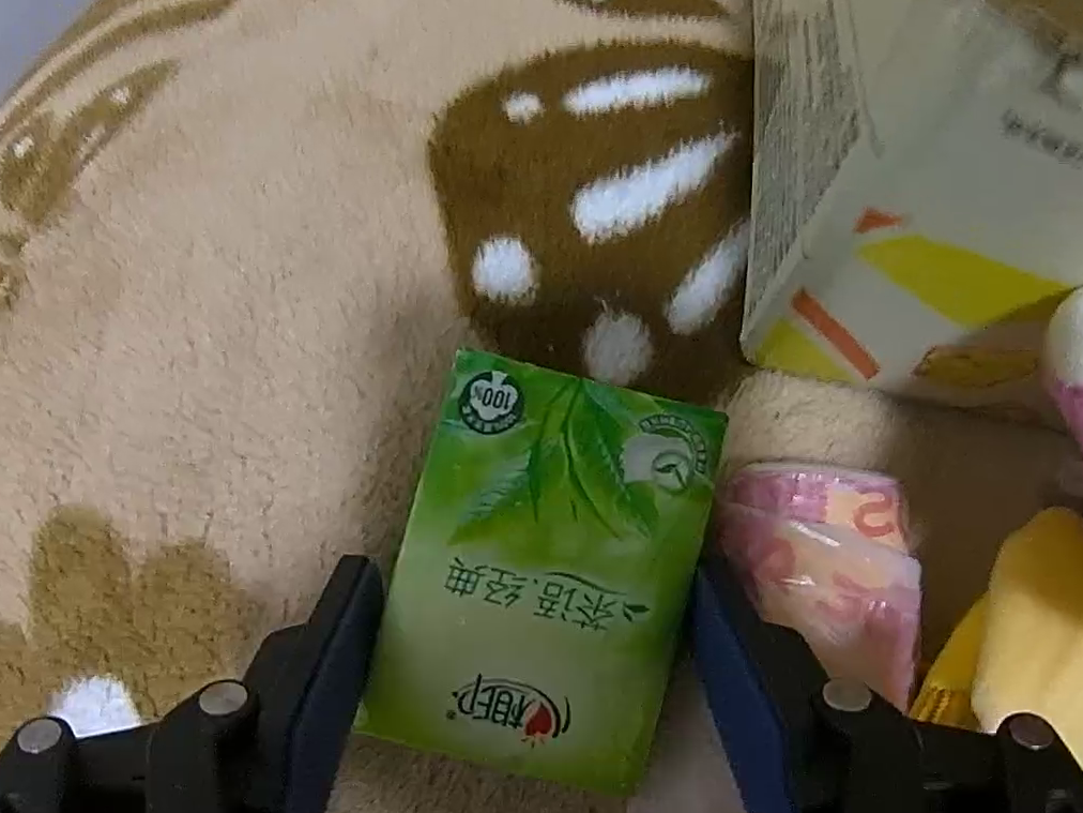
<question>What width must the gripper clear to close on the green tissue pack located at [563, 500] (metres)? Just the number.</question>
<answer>0.05</answer>
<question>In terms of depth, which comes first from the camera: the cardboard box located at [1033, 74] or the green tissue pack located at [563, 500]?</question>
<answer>cardboard box</answer>
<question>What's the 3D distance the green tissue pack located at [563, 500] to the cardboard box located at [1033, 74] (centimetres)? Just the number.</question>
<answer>9</answer>
